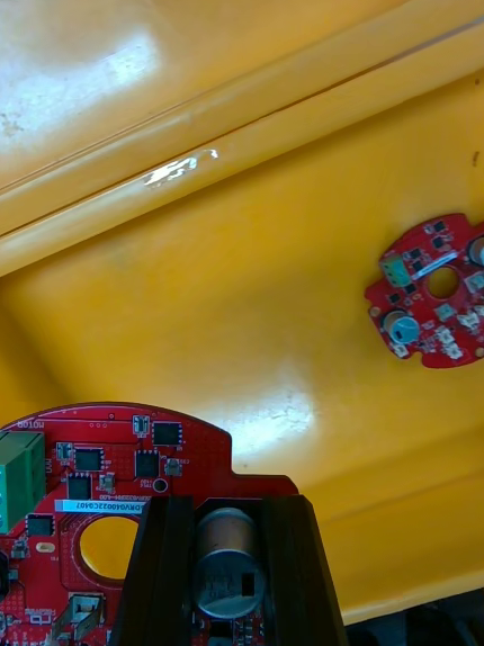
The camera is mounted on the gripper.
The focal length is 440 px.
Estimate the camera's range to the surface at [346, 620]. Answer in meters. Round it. 0.30
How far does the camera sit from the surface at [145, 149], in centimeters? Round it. 17
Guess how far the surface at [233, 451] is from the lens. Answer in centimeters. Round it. 32
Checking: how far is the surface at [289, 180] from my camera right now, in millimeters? 239
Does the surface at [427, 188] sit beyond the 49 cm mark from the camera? No.
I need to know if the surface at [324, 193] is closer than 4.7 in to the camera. No.
